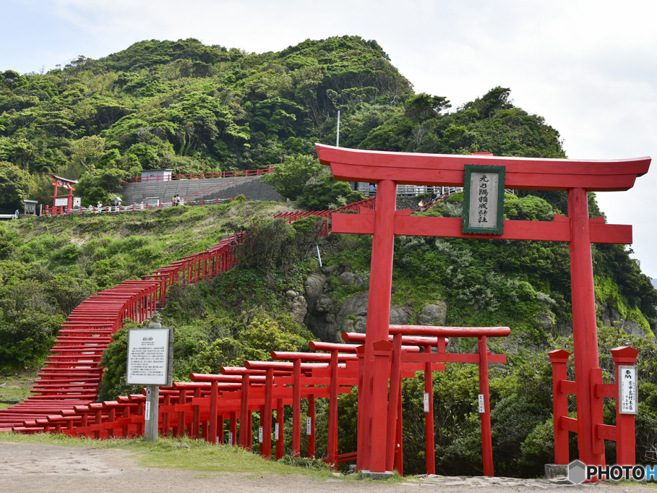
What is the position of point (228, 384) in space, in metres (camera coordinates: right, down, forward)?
(-1.87, 2.58, 11.54)

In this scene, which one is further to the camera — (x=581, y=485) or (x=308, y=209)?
(x=308, y=209)

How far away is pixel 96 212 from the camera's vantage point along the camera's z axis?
38.8 m

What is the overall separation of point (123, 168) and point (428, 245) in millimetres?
31467

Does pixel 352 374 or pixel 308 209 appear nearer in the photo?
pixel 352 374

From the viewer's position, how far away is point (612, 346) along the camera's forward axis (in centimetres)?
1126

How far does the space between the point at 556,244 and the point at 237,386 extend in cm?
1805

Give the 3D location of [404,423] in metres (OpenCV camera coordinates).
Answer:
(1.43, 3.34, 11.71)

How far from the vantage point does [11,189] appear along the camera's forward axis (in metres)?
46.0

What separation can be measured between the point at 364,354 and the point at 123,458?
11.1 ft

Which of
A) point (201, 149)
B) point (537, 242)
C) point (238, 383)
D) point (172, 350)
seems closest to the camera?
point (172, 350)

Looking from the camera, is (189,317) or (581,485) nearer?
(581,485)

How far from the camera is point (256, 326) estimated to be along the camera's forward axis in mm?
16441

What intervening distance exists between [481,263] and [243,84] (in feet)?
175

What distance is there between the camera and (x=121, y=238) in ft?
109

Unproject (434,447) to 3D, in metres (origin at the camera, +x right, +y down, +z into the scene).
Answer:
(1.68, 3.20, 9.86)

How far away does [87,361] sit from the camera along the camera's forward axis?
57.2 ft

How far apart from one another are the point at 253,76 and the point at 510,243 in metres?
53.5

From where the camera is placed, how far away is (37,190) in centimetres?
4851

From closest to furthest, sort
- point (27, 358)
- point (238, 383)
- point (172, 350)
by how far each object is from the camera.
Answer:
point (172, 350) < point (238, 383) < point (27, 358)

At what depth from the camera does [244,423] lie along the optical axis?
10.6 metres

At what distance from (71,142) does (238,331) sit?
49.4 m

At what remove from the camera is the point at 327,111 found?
65.9 metres
